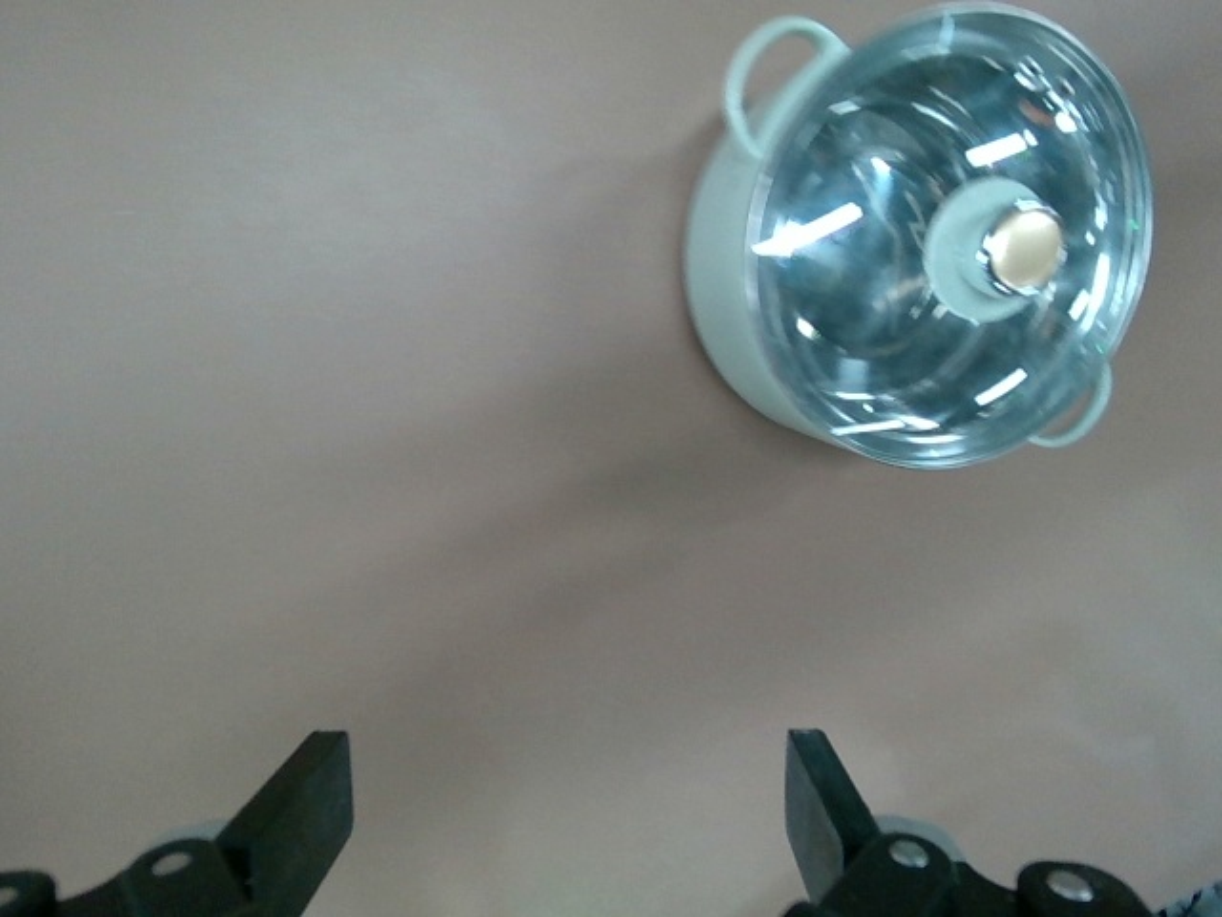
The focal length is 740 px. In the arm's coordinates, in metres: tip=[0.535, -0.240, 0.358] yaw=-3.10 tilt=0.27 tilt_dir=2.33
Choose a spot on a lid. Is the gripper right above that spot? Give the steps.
Lid: at (948, 237)
Going straight down, the gripper lands at: (506, 411)
Error right in the image ≈ 0.215 m
Error up in the image ≈ 0.108 m
Image right, in the arm's axes = (cos(yaw), sin(yaw)) = (cos(-3.10), sin(-3.10)) = (-0.999, -0.042)
Image up, in the arm's axes = (-sin(yaw), cos(yaw)) = (0.042, -0.999)
Move = error right · image right + error up · image up = 0.215 · (-0.999, -0.042) + 0.108 · (0.042, -0.999) = (-0.210, -0.117) m
New position = tip + move = (0.535, -0.240) + (-0.210, -0.117) = (0.325, -0.357) m
Length of the move = √((-0.210)² + (-0.117)²) = 0.240 m
Lined up (within 0.02 m)? 0.240 ≥ 0.02, so no
